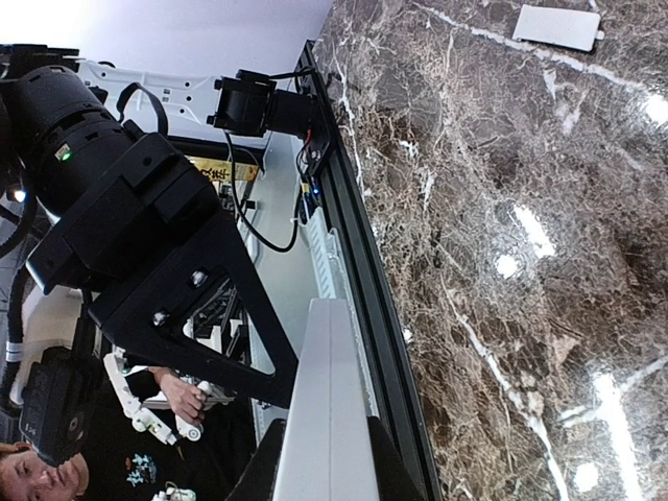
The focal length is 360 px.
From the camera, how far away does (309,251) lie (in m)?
0.466

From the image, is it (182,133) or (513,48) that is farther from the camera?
(182,133)

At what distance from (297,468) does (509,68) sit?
23.6cm

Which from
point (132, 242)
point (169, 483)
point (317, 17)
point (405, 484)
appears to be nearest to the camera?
point (405, 484)

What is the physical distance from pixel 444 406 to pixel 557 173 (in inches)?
6.48

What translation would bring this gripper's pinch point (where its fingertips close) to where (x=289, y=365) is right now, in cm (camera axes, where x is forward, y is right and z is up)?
(3.9, -1.4, 0.8)

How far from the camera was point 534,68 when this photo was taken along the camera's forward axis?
168 millimetres

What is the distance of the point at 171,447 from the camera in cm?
75.8

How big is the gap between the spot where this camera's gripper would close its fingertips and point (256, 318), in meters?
0.051

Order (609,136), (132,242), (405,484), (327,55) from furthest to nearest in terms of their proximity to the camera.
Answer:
1. (327,55)
2. (609,136)
3. (132,242)
4. (405,484)

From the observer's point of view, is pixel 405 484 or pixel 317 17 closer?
pixel 405 484

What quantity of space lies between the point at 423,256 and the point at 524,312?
0.100 meters

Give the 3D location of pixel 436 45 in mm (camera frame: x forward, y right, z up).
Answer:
(255, 94, 172)

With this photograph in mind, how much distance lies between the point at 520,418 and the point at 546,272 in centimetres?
8.1

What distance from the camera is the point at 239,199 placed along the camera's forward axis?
101.0 centimetres

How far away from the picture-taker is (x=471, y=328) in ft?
0.684

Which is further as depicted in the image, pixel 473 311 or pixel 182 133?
pixel 182 133

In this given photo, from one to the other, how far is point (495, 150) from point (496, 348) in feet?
0.394

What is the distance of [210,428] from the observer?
0.833 metres

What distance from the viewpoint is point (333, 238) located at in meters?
0.399

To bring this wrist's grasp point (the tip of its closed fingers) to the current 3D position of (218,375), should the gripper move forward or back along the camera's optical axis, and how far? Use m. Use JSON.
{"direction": "forward", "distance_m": 0.029}

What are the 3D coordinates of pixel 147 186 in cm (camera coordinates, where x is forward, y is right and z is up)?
(10.1, -5.5, 2.0)

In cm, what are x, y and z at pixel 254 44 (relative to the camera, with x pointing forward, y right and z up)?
(57.5, -12.9, 38.1)

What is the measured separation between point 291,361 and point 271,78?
1.337 feet

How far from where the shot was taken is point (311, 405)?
0.275 feet

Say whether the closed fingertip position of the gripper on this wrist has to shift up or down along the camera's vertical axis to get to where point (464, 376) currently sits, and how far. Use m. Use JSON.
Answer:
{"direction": "down", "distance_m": 0.028}

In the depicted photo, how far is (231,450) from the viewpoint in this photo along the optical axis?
2.687 ft
